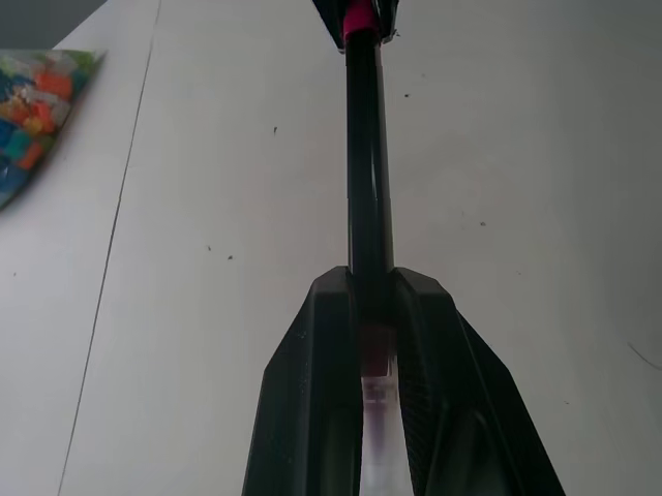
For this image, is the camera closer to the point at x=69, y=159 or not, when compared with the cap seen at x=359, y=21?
No
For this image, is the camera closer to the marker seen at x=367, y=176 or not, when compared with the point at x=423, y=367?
No
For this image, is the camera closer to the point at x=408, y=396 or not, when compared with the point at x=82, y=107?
Yes
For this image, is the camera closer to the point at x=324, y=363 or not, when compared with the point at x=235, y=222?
Yes
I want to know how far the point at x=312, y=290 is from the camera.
8.0 cm or so.
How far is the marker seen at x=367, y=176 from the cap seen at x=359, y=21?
The distance is about 4.7 cm.
